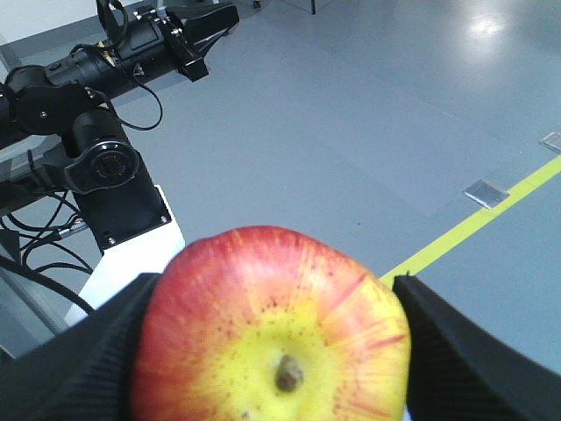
is the camera less than 0.05 meters away from the red apple @ (271, 330)
No.

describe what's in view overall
A red and yellow apple is up close at the bottom of the frame, between dark gripper fingers. Behind it is a plain grey surface with a yellow stripe and a couple of small silvery patches along it. A black robot arm with loose cables is at the upper left.

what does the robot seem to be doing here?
picking up or holding a piece of fruit

From the camera's point of view, is point (549, 340) more than 0.5 meters away?
Yes.

